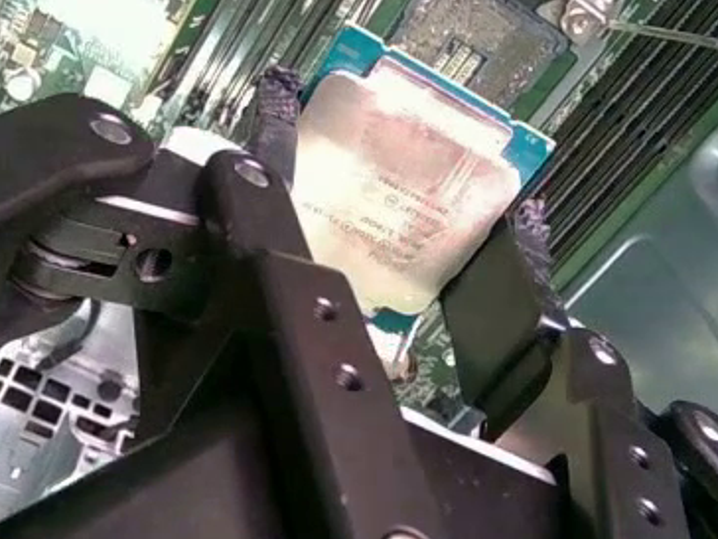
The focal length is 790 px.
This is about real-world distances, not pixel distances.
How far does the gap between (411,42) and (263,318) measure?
189 millimetres

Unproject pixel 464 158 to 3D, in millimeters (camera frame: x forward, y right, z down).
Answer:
(141, 19, -20)

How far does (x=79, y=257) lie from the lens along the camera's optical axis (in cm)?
10.0

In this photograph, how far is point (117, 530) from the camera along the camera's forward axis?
2.37 inches

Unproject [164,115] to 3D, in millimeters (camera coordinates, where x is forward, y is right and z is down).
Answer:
(258, -65, -52)

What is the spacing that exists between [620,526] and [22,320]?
73 mm

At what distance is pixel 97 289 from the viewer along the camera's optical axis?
0.334 ft

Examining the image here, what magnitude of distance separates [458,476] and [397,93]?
0.072 m

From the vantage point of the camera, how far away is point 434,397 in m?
0.342

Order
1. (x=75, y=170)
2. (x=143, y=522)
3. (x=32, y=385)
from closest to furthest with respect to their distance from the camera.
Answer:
(x=143, y=522), (x=75, y=170), (x=32, y=385)

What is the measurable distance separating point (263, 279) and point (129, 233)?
24 mm

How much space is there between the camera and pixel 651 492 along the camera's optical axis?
3.58 inches

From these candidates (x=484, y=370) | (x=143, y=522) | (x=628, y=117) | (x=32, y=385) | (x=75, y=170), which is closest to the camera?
(x=143, y=522)

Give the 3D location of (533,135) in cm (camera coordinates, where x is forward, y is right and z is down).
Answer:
(14.5, 3.2, -2.5)

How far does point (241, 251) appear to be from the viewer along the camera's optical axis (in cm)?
9.4

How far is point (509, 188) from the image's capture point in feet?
0.475

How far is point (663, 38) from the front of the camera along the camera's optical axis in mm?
254

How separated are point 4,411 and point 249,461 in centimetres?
27.5

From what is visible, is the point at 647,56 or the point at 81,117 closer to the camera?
the point at 81,117

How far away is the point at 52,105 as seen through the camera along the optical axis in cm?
10.0

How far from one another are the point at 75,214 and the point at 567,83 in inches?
8.04

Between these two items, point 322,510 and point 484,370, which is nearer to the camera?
point 322,510
